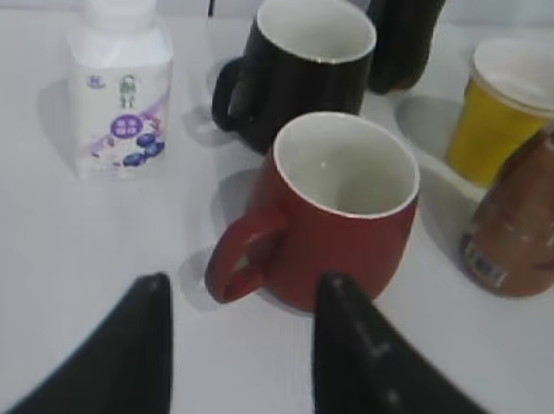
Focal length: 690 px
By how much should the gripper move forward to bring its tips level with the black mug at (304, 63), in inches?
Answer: Estimated 12 inches.
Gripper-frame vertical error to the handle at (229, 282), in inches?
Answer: In the gripper frame, the vertical correction needed to align with the handle at (229, 282) is 5 inches down.
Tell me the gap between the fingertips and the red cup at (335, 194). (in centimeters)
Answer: 30 centimeters in a straight line.
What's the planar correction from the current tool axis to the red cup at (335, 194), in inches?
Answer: The gripper should go 2 inches right and 4 inches down.
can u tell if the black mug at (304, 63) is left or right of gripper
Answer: The answer is right.
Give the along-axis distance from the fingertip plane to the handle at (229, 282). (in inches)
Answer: About 8 inches, forward only.
